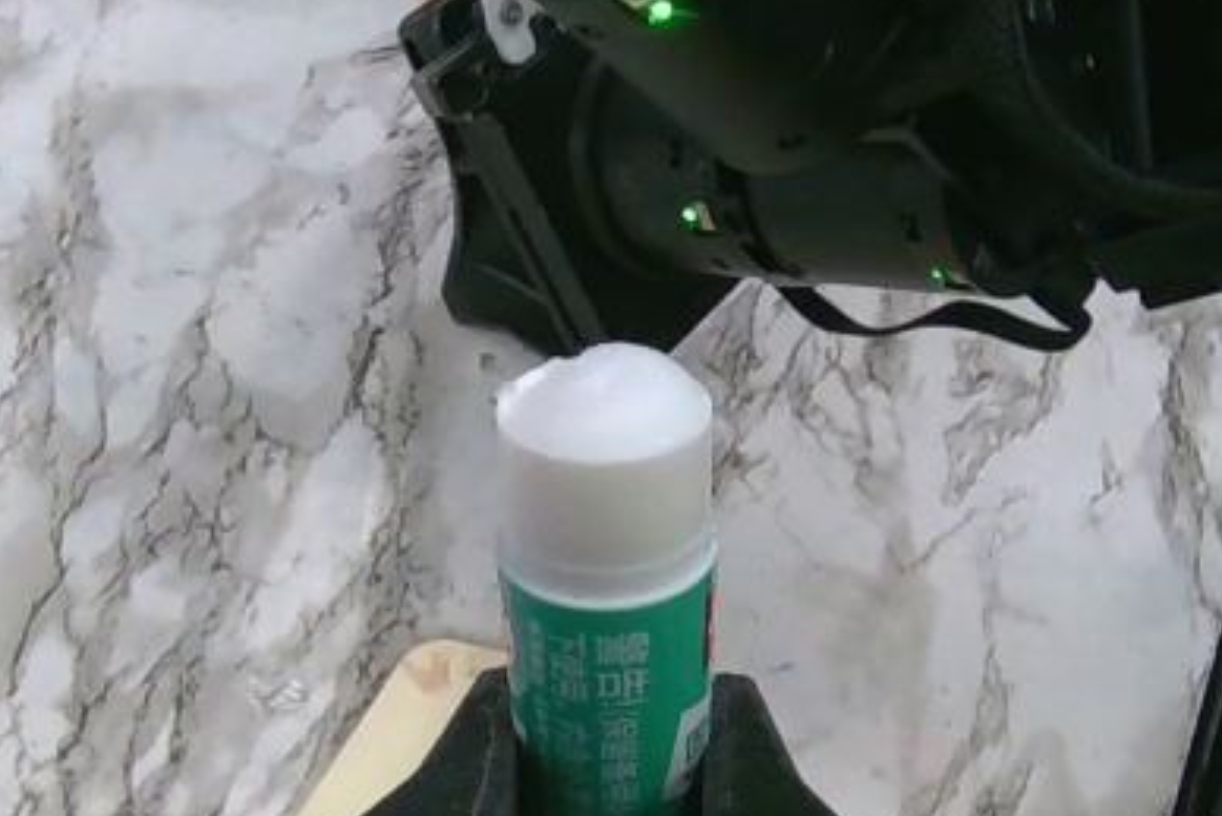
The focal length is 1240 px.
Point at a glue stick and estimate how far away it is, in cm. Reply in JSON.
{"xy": [606, 546], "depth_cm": 9.5}
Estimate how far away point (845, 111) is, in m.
0.202
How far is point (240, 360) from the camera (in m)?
0.372
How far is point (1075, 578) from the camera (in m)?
0.437
